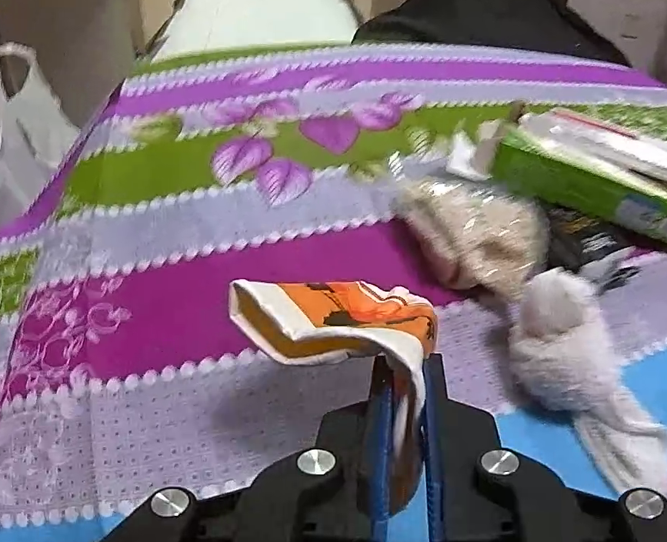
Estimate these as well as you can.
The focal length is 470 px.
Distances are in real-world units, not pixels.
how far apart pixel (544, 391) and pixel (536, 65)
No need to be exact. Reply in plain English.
Looks like 0.37 m.
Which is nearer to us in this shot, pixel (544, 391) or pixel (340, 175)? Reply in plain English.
Pixel (544, 391), it seems.
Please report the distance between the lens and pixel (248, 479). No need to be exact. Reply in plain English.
Maybe 0.17 m.
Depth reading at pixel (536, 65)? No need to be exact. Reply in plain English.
Somewhere near 0.42 m.
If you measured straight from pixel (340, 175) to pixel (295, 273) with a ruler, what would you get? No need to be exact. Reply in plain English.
approx 0.08 m
